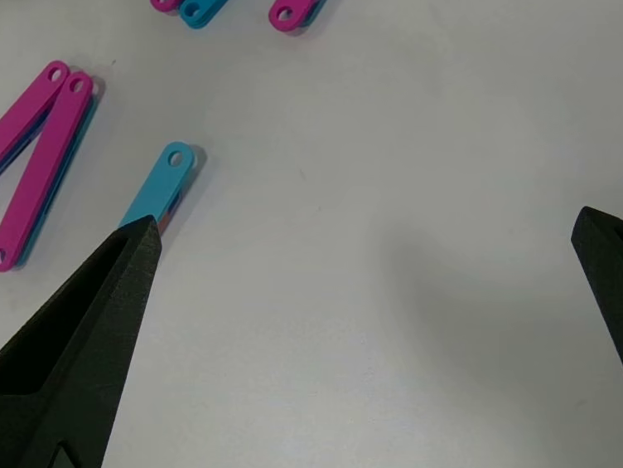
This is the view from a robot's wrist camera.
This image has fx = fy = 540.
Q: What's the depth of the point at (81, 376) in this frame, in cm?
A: 8.5
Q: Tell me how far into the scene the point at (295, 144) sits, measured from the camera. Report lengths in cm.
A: 29.4
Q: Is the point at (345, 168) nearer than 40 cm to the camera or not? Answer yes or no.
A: Yes
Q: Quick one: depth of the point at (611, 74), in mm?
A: 257
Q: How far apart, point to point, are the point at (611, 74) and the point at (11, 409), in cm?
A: 27.9
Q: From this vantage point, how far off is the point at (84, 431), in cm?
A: 8.5
